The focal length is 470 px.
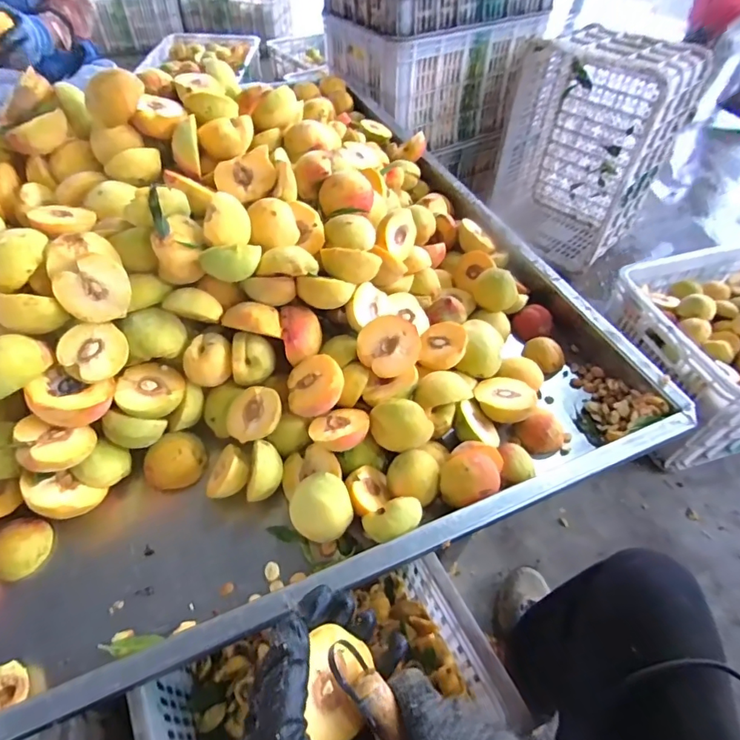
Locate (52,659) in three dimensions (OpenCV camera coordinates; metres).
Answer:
(-0.275, 0.251, 0.408)

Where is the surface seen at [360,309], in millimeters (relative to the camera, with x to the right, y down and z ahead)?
(-11, -69, 538)

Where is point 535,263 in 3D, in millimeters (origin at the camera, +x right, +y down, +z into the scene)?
(245, -158, 697)

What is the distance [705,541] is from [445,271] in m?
0.743

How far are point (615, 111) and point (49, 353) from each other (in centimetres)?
150.5

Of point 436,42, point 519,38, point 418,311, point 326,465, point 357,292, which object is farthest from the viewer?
point 519,38

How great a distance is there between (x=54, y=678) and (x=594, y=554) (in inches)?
32.76

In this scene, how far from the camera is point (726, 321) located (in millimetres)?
983

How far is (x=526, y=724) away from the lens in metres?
0.486

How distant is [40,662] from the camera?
0.406 m

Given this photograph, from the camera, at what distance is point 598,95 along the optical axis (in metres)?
1.335

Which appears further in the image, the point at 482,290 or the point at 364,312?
the point at 482,290

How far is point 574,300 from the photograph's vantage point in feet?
2.125

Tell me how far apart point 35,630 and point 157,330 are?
0.292 metres

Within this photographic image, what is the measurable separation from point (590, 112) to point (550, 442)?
1231 millimetres

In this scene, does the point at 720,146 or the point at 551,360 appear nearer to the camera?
the point at 551,360

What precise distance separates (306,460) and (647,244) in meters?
1.472

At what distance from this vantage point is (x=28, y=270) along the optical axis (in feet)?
1.480

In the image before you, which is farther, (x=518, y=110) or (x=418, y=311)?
(x=518, y=110)

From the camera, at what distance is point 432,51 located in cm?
108.3

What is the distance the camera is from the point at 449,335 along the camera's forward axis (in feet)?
1.840

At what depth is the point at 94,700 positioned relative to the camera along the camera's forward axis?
1.119 ft

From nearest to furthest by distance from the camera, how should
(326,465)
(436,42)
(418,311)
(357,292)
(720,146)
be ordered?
(326,465) → (357,292) → (418,311) → (436,42) → (720,146)
